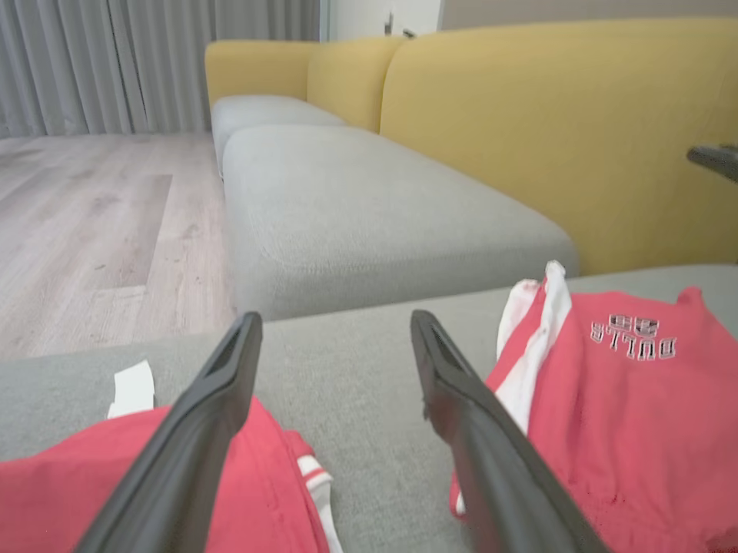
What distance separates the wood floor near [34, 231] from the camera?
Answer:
124.8 centimetres
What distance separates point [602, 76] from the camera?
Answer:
68.9 centimetres
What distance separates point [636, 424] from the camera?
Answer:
20.3 centimetres
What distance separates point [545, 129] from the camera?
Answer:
80.0 centimetres
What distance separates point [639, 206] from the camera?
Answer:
64.9 centimetres
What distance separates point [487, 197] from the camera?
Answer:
76.5 centimetres
